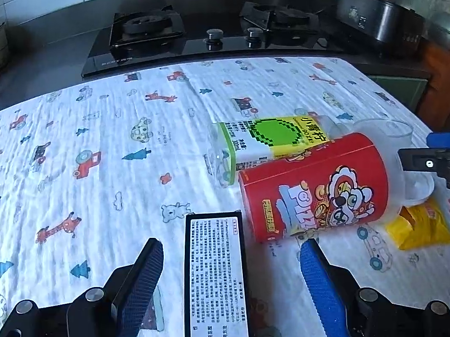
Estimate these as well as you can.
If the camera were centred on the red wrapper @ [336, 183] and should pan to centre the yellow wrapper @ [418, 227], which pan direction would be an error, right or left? Left
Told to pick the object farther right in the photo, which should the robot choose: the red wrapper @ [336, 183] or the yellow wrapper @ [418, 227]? The yellow wrapper
